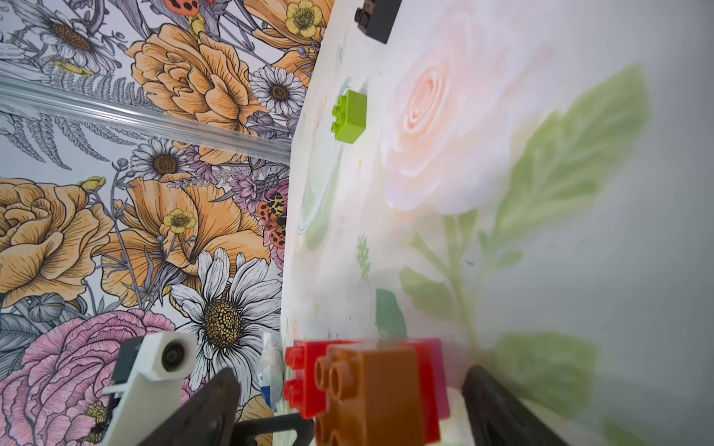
**Question:** Suppose both were swapped for identical balls at the same spots. Which ball would appear larger, the orange-brown brick near column 385, row 403 or the lime-green brick near column 350, row 109?
**Answer:** the orange-brown brick

**Question:** If the two were slid sideways, each keeping its distance from the camera, until they overlapped in the picture, which of the lime-green brick near column 350, row 109 or the orange-brown brick near column 385, row 403 would be on top?
**Answer:** the orange-brown brick

